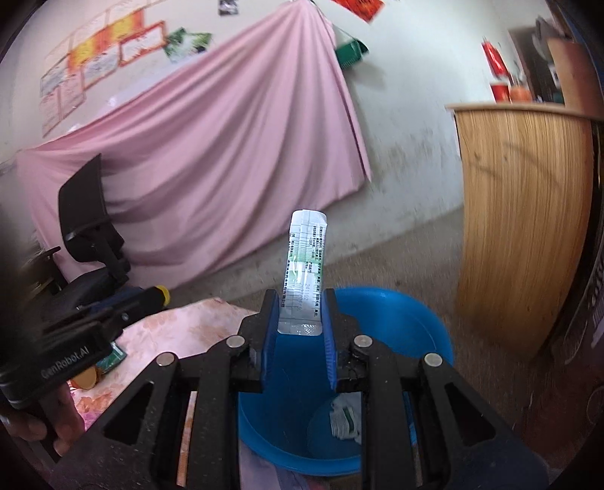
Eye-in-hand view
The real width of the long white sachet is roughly 2.1 cm.
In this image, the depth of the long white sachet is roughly 12.9 cm.
